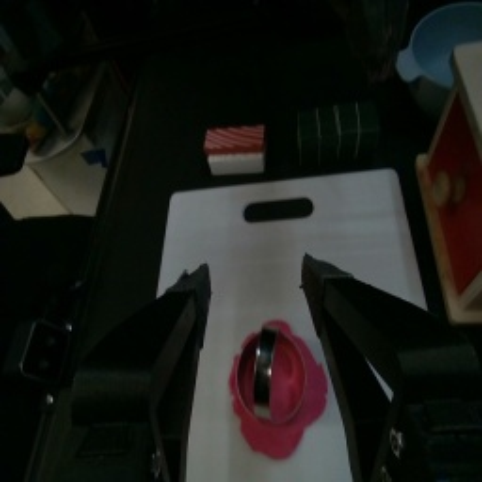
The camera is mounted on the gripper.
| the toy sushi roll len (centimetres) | 9 |
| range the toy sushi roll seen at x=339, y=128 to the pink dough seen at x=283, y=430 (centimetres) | 24 |
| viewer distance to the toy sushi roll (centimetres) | 33 |
